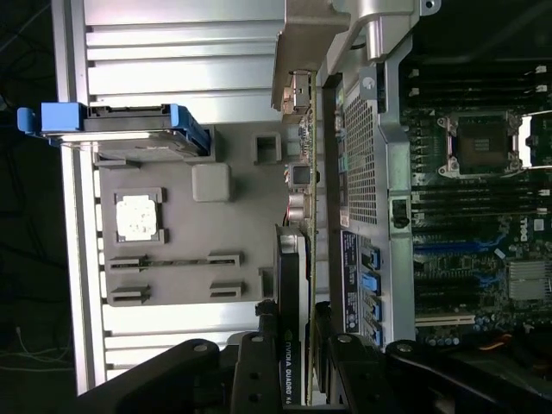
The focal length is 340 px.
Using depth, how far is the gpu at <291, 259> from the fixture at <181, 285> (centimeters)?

It comes to 29.1 cm.

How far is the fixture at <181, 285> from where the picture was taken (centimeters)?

The depth is 39.9 cm.

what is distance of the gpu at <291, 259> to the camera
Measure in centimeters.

Its depth is about 14.1 cm.

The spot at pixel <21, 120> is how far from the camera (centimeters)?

The spot at pixel <21, 120> sits about 23.3 cm away.

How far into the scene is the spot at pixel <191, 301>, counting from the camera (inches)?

The camera is 15.7 in from the spot at pixel <191, 301>.

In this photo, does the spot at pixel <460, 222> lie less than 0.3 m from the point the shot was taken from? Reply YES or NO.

NO.

